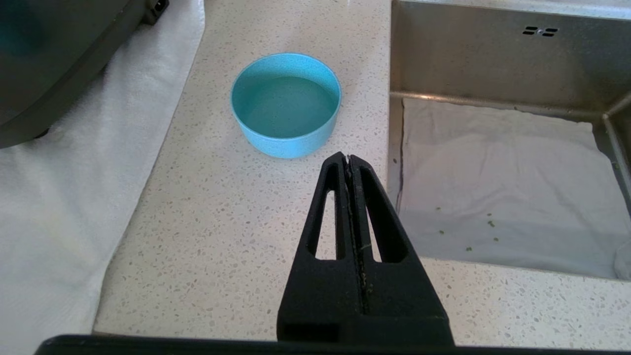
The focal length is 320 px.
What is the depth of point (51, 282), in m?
0.297
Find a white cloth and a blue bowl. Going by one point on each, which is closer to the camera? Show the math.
White cloth: pixel (75, 173), depth ≈ 32.9 cm
Blue bowl: pixel (286, 95), depth ≈ 37.2 cm
Comparison: 32.9 < 37.2
Closer: white cloth
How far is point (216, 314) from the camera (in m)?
0.287
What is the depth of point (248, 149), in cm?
36.4
